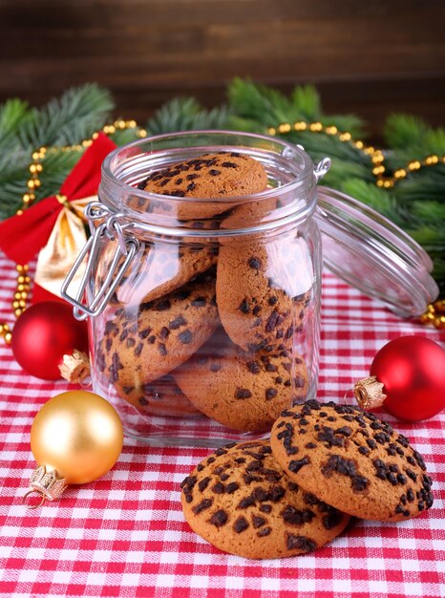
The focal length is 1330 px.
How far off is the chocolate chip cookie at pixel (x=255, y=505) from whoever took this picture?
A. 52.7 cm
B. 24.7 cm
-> A
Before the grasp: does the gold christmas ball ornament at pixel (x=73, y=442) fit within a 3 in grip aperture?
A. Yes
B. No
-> A
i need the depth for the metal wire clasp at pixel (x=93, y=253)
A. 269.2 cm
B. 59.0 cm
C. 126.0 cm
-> B
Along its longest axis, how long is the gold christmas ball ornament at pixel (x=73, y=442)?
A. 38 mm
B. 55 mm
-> B
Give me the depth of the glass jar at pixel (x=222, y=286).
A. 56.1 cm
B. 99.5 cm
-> A
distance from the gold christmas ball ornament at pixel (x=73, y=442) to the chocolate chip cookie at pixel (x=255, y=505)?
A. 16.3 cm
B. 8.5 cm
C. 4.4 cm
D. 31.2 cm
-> B
